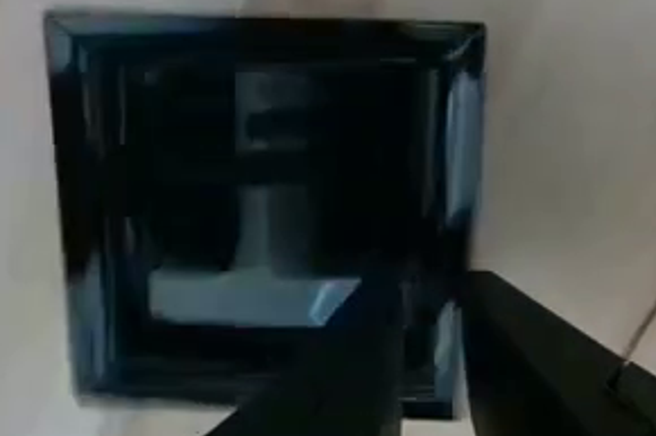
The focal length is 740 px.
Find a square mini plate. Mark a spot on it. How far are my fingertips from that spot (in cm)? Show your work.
Where the fingertips would meet: at (445, 314), depth ≈ 10.9 cm
Square mini plate: at (259, 202), depth ≈ 11.6 cm
Ahead = object depth - fingertip depth = 11.6 - 10.9 = 0.7 cm
Right of the fingertips ≈ -2.8 cm
Down from the fingertips ≈ -1.7 cm
Total distance = √(ahead² + right² + down²) = √(0.7² + (-2.8)² + (-1.7)²) = 3.3 cm
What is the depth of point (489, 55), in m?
0.113
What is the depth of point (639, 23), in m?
0.107
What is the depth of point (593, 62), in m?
0.110
